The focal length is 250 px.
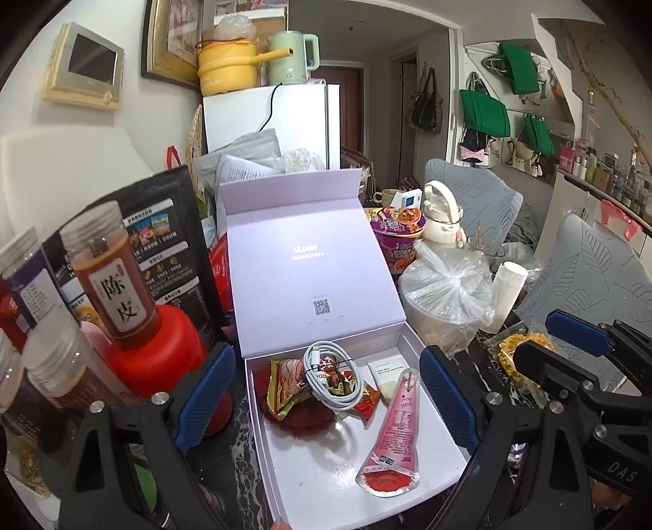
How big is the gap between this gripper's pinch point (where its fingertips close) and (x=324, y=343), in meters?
0.127

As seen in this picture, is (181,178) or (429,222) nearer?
(181,178)

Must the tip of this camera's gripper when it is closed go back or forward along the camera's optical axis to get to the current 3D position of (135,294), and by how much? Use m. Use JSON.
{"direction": "forward", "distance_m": 0.032}

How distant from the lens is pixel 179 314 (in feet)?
0.718

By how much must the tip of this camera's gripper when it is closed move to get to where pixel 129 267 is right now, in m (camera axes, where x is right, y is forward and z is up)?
(-0.155, 0.025, 0.042)

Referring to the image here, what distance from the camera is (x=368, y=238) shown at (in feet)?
1.262

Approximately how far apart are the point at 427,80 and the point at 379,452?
8.258 ft

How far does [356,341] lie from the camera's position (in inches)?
12.79

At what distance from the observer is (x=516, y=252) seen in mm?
1431

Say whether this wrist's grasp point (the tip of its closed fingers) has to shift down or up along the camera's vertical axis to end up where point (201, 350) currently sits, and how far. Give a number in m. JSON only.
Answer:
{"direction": "down", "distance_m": 0.040}

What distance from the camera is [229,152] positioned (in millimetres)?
453

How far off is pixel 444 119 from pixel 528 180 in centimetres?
90.6

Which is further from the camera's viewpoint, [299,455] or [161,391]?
[299,455]

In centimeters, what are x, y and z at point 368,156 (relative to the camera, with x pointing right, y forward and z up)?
(65.1, 341.9, 179.6)

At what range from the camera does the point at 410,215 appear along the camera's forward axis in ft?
1.672

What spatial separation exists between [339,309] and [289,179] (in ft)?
0.681

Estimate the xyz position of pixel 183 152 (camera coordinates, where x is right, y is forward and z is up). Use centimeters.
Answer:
(-50.4, 70.8, 43.9)

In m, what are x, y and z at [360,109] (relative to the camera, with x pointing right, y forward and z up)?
(0.542, 3.214, 2.564)

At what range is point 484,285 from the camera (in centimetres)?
32.8

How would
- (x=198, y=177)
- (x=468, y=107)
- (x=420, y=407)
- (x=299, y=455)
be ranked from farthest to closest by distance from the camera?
(x=468, y=107) > (x=198, y=177) > (x=420, y=407) > (x=299, y=455)

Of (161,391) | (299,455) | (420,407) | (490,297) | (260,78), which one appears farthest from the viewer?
(260,78)

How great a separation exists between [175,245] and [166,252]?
1.4cm

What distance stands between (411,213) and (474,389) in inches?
19.57

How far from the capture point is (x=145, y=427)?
51 millimetres

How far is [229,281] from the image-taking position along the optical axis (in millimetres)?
358

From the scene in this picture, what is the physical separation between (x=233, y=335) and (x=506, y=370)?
1.443 feet

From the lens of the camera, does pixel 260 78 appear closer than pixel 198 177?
No
